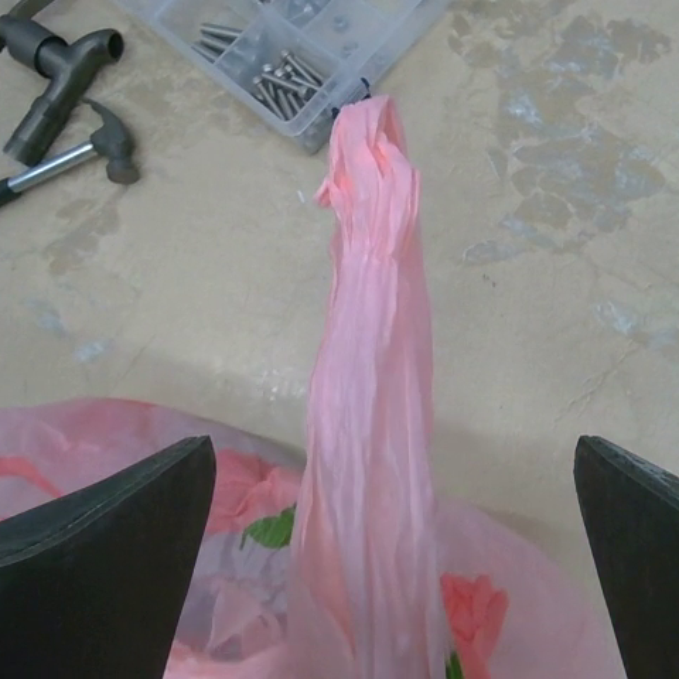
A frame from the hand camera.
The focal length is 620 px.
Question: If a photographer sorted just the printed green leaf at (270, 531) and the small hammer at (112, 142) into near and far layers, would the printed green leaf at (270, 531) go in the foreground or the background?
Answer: the foreground

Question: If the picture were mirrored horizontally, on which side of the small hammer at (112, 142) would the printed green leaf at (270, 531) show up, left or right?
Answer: left

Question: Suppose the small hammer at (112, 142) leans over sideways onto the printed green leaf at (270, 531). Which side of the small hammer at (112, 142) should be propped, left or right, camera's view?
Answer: right

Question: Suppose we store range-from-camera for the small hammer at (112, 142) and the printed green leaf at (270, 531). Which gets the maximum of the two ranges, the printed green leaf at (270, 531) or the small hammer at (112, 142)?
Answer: the small hammer

